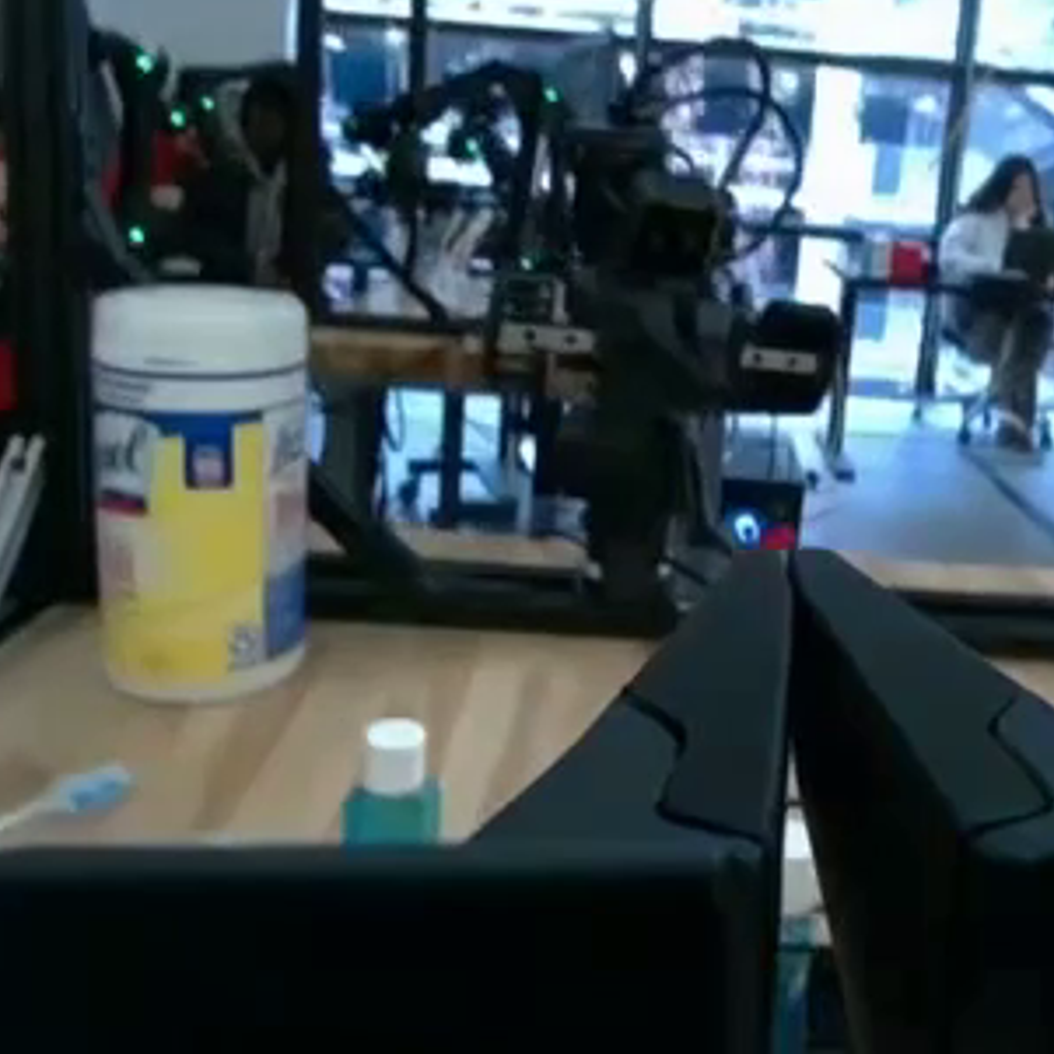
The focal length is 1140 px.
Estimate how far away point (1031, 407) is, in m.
4.431
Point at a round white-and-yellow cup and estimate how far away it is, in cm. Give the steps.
Pixel: (201, 488)
Opposite edges: (199, 288), (199, 698)
Size in pixels = 698 − 288 = 410 px
Real size ≈ 21.4 cm
Distance from the camera = focal length × real size / size in pixels = 1140 × 21.4 / 410 = 59.5 cm
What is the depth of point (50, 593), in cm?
69.9
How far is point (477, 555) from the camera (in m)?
0.820
